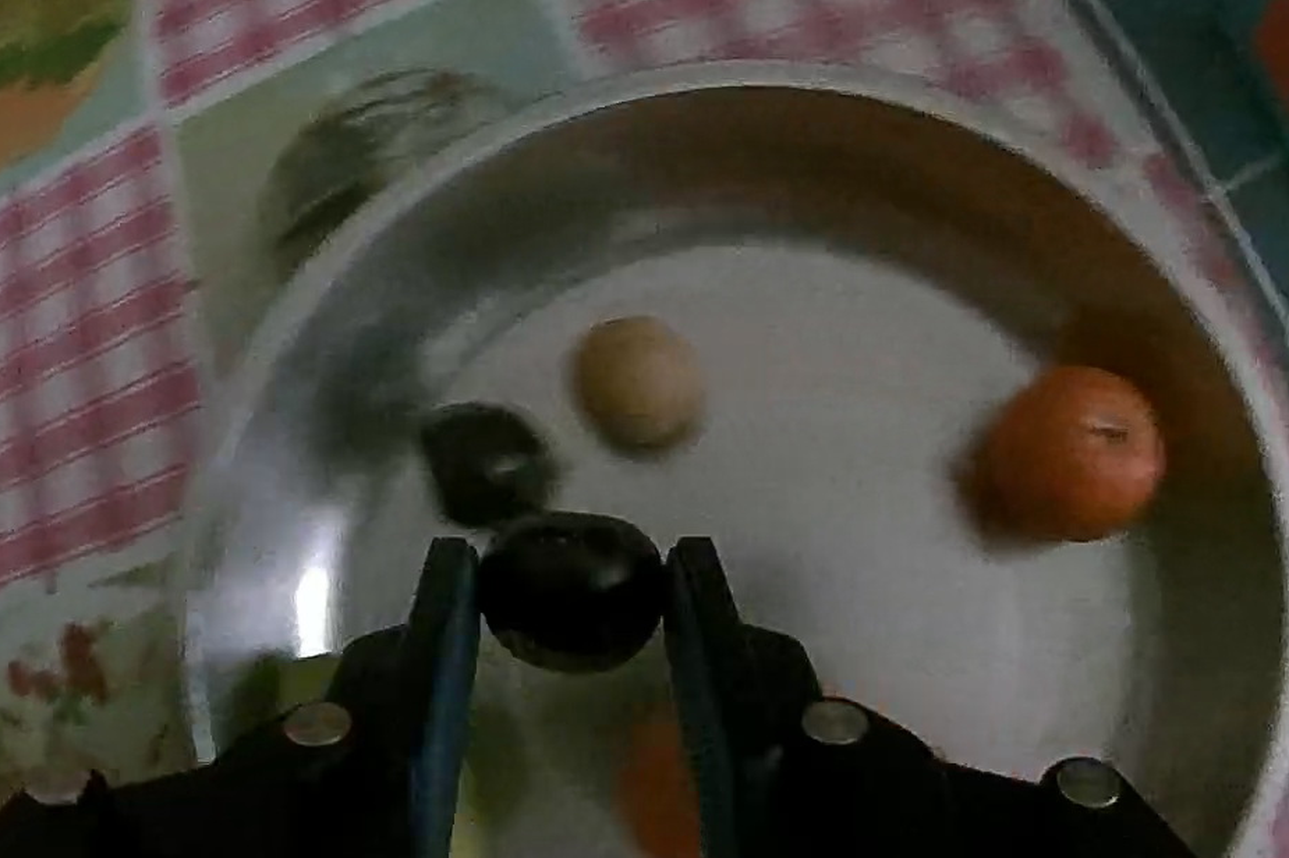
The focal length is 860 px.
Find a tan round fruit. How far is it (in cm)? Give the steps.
Location: (638, 383)
Endpoints: (628, 318), (647, 452)
Span in pixels = √((647 − 628)² + (452 − 318)²) = 135 px
Real span ≈ 2.7 cm
Distance = focal length × real span / span in pixels = 860 × 2.7 / 135 = 17.2 cm
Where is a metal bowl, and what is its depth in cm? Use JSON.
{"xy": [871, 263], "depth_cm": 18.3}
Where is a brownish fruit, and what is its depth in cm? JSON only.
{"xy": [1072, 458], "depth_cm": 14.1}
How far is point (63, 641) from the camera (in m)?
0.189
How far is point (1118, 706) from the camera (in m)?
0.145
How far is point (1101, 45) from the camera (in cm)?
19.6
